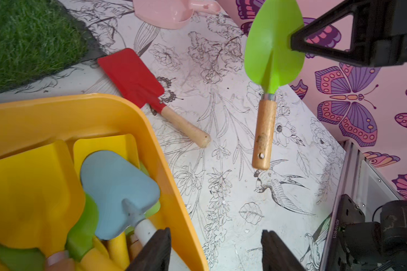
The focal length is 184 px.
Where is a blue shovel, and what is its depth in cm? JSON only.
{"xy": [117, 192], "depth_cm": 20.4}
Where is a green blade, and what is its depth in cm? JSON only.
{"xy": [83, 224], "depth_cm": 17.6}
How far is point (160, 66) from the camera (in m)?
0.337
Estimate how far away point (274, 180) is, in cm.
35.3
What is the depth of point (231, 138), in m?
0.347
